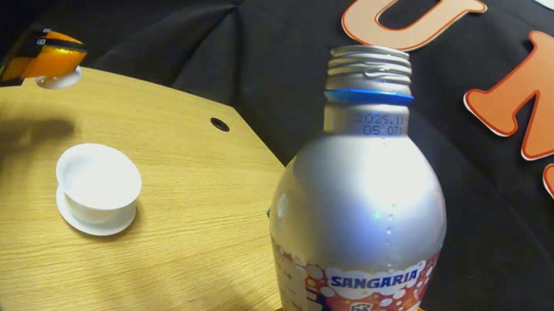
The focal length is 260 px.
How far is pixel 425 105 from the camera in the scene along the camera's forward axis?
391 millimetres

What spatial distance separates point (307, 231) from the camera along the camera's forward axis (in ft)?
0.213

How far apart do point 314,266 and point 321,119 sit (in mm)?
500

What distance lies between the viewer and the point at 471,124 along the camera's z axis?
32.9 centimetres

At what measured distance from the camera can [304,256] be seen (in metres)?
0.065

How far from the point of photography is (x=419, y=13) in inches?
15.58

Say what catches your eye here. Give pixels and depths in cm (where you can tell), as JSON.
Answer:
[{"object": "silver aluminium bottle", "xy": [358, 223], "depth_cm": 5.9}, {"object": "white teacup", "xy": [97, 179]}]

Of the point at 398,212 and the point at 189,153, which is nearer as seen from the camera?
the point at 398,212

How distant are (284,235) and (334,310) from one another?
0.104 ft

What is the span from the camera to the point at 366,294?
0.058 m

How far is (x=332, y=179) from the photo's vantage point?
0.220 ft

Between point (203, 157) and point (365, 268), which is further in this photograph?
point (203, 157)

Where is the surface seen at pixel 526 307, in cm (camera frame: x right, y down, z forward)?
(43.4, 29.8, 20.2)

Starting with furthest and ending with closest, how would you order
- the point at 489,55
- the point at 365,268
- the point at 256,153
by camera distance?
the point at 256,153 > the point at 489,55 > the point at 365,268

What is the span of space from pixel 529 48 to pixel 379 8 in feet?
1.076

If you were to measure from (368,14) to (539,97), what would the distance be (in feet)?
1.288

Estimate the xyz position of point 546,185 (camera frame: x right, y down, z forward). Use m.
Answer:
(0.412, 0.029, 0.226)

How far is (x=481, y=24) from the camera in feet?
1.026
